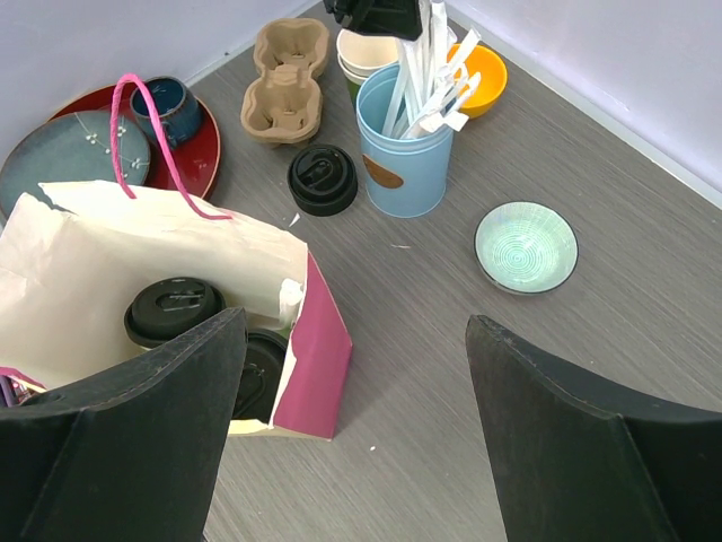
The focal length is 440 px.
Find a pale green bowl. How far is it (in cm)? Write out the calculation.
Location: (527, 251)
Opposite edges: (475, 248), (577, 248)
Size in the image = 577 − 475 = 102 px
True size ≈ 11.0 cm
Distance from the camera = focal length × true size ÷ size in the image = 440 × 11.0 ÷ 102 = 47.5 cm
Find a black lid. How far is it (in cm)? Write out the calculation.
Location: (322, 172)
Opposite edges: (322, 145), (322, 216)
Size in the image = 216 − 145 = 71 px
True size ≈ 9.2 cm
Distance from the camera = focal length × true size ÷ size in the image = 440 × 9.2 ÷ 71 = 57.0 cm
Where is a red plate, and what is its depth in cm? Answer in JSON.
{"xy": [196, 157], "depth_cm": 62.7}
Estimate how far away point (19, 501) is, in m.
0.057
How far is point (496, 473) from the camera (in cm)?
11.7
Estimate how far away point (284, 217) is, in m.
0.589
